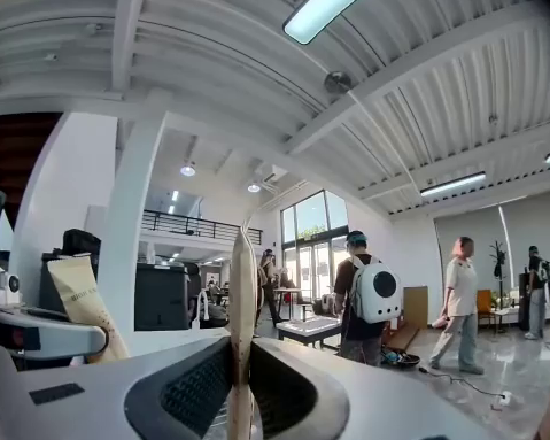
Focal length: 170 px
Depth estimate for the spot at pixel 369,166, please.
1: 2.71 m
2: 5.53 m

1: 2.71 m

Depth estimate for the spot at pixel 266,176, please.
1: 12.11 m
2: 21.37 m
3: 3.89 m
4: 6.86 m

4: 6.86 m

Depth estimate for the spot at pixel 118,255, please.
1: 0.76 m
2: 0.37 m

1: 0.76 m

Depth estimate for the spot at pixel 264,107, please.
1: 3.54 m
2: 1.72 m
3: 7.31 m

2: 1.72 m

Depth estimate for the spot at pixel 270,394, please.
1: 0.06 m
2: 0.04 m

1: 0.06 m

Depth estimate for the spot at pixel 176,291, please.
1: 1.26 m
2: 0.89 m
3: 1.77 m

1: 1.26 m

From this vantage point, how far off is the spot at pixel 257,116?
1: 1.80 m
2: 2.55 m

1: 1.80 m

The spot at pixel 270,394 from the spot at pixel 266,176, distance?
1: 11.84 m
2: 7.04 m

2: 7.04 m

